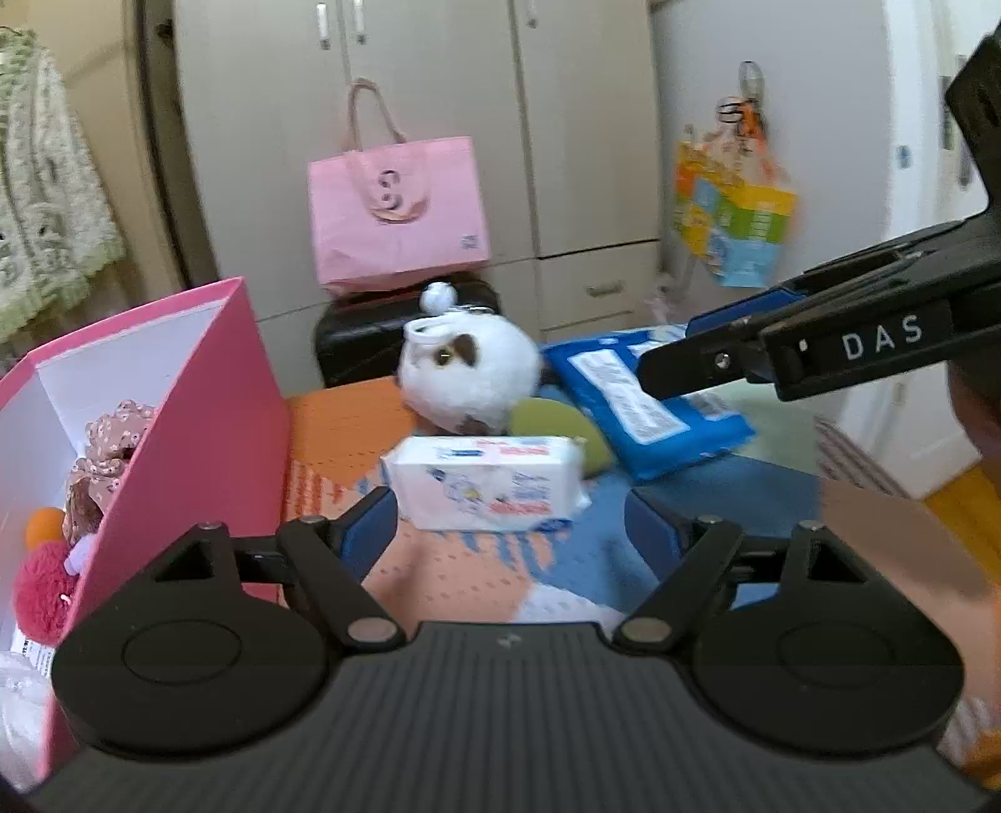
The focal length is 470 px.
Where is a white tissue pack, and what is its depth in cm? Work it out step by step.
Position in the image: (450, 484)
Opposite edges: (388, 483), (581, 484)
Size in pixels = √((581 - 388)² + (484 - 483)²) = 193 px
Real size ≈ 8.9 cm
Depth = focal length × real size / size in pixels = 470 × 8.9 / 193 = 21.7 cm
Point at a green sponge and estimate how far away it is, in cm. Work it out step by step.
Position in the image: (533, 416)
Opposite edges: (515, 405), (613, 461)
Size in pixels = √((613 - 515)² + (461 - 405)²) = 113 px
Real size ≈ 5.8 cm
Depth = focal length × real size / size in pixels = 470 × 5.8 / 113 = 24.1 cm
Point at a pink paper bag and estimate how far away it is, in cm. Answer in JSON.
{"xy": [398, 212], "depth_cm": 79.1}
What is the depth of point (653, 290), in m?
1.152
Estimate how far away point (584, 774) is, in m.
0.033
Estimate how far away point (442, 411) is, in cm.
24.2
